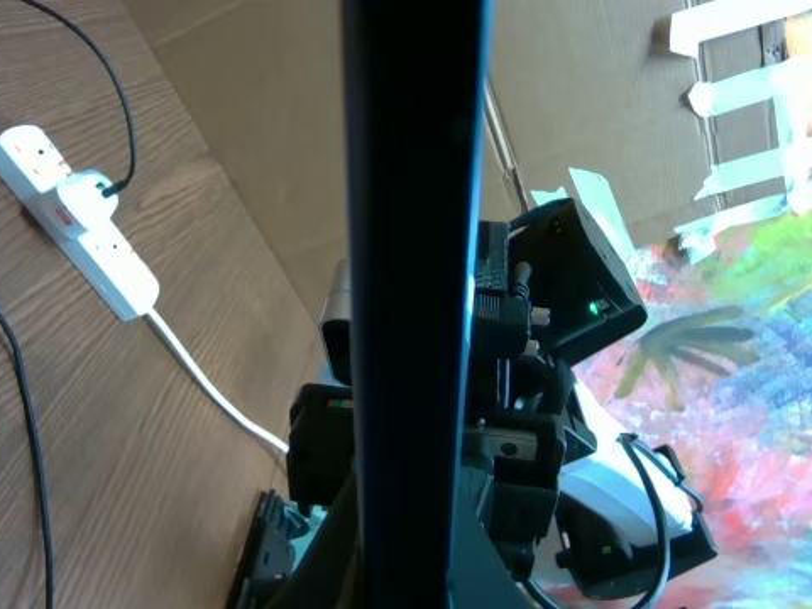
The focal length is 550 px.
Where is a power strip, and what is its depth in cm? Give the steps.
Position in the image: (63, 200)
Edges: (54, 238), (104, 196)
Size in pixels = √((104 − 54)² + (238 − 196)²) = 65 px
True size ≈ 6.2 cm
Distance = focal length × true size / size in pixels = 550 × 6.2 / 65 = 52.5 cm
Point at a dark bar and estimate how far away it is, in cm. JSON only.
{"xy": [413, 43], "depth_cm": 4.2}
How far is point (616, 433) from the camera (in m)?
0.367
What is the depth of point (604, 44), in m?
0.801
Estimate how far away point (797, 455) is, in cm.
120.6
